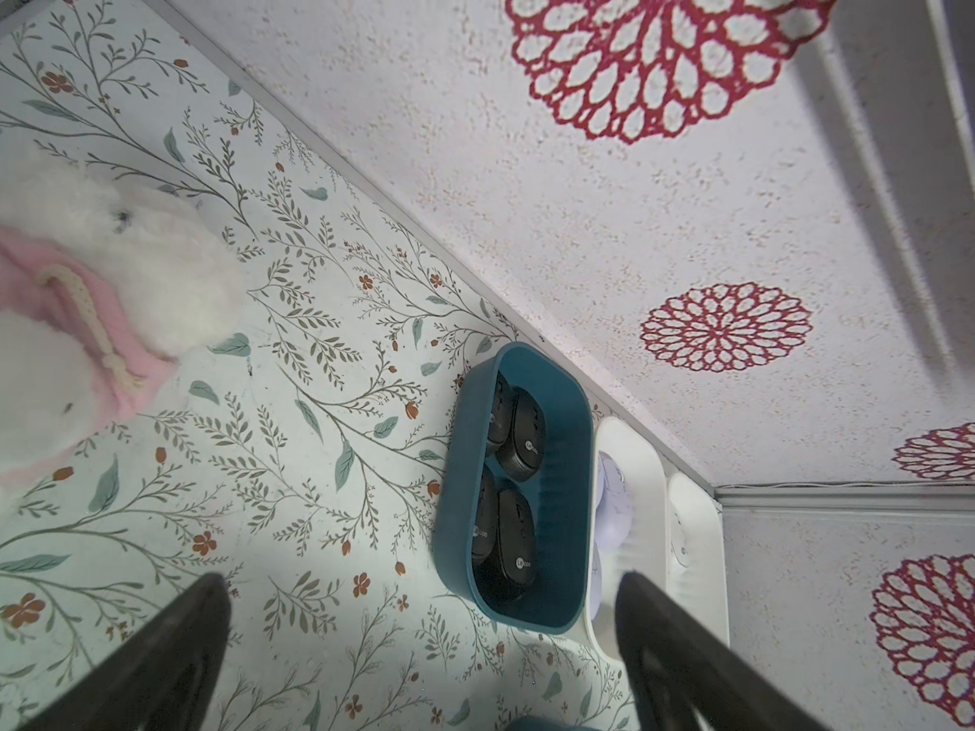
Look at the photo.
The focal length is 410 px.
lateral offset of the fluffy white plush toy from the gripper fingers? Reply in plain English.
The side-to-side move that centers the gripper on the fluffy white plush toy is 127 mm to the left.

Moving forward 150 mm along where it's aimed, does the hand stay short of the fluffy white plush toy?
No

